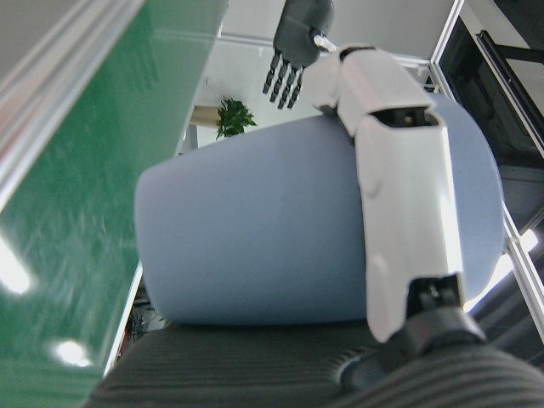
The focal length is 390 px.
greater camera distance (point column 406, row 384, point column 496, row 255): point column 496, row 255
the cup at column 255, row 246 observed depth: 123 millimeters
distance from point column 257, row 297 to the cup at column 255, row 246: 17 millimeters
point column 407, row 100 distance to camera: 106 millimeters
